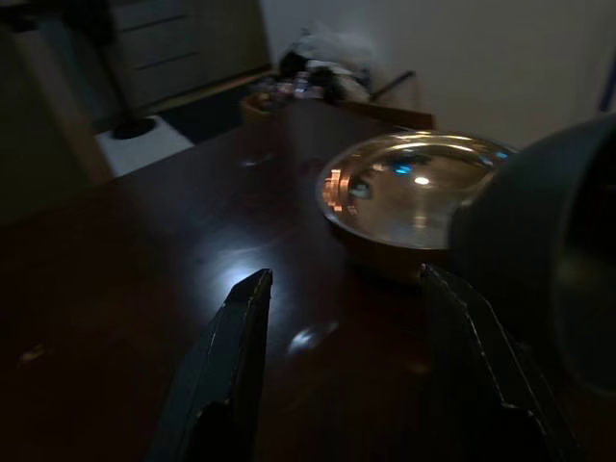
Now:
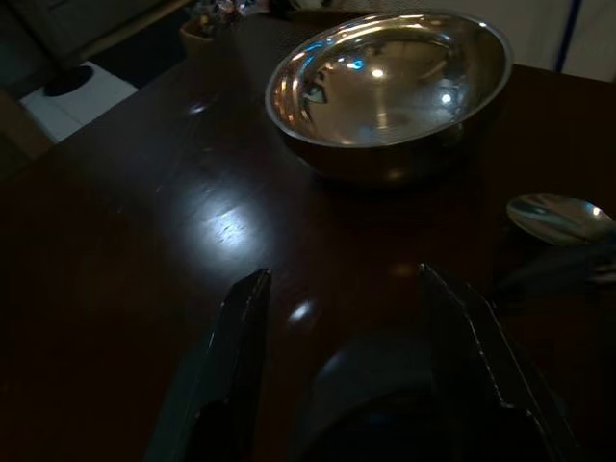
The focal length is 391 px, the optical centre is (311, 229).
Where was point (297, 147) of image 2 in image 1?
[337, 234]
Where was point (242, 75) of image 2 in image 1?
[296, 157]
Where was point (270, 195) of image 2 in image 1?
[306, 272]
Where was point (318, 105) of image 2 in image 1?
[363, 200]
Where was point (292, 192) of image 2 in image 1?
[326, 273]
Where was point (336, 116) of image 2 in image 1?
[378, 213]
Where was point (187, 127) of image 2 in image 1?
[240, 195]
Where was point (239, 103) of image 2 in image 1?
[290, 182]
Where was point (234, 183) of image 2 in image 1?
[274, 254]
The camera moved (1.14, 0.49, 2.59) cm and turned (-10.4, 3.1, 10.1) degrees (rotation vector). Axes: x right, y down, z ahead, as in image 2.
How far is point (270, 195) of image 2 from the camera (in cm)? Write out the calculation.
In image 1: (306, 272)
Lens distortion: small
Corrected for the turn = (306, 272) rotated by (10.4, -3.1, -10.1) degrees = (286, 203)
Shift in x = 286 - 270 = 16 px
Pixels from centre = 286 - 311 = -25 px
Depth = (focal length * move right - pixels from centre * move ahead) / shift = (391 * 1.14 - (-25) * 2.59) / 16 = (445.74 - (-64.75)) / 16 = 510.49 / 16 = 31.9 cm
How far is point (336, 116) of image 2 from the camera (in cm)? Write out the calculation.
In image 1: (378, 213)
Lens distortion: small
Corrected for the turn = (378, 213) rotated by (10.4, -3.1, -10.1) degrees = (348, 131)
Shift in y = 131 - 116 = 15 px
Pixels from centre = 131 - 229 = -98 px
Depth = (focal length * move down - pixels from centre * move ahead) / shift = (391 * 0.49 - (-98) * 2.59) / 15 = (191.59 - (-253.82)) / 15 = 445.41 / 15 = 29.7 cm
